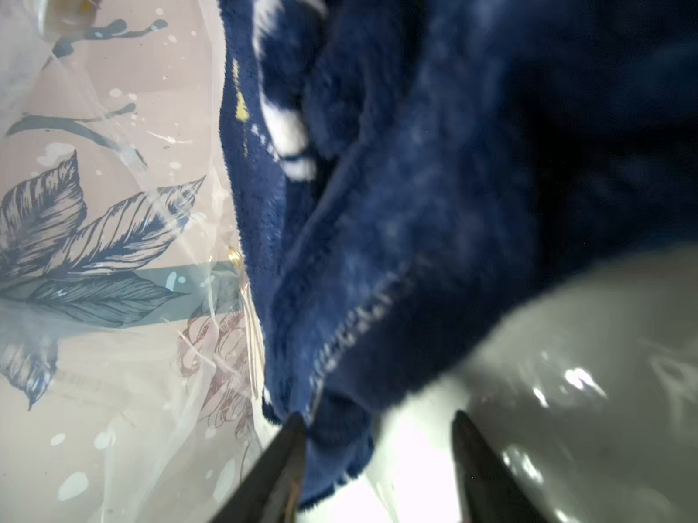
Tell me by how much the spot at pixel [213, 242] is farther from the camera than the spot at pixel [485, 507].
approximately 47.6 centimetres
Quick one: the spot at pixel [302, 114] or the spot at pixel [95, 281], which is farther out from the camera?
the spot at pixel [95, 281]
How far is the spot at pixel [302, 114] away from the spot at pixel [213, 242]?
approximately 50.1 centimetres
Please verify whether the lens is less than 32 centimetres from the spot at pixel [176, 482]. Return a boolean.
false
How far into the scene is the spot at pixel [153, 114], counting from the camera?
approximately 50.3 centimetres
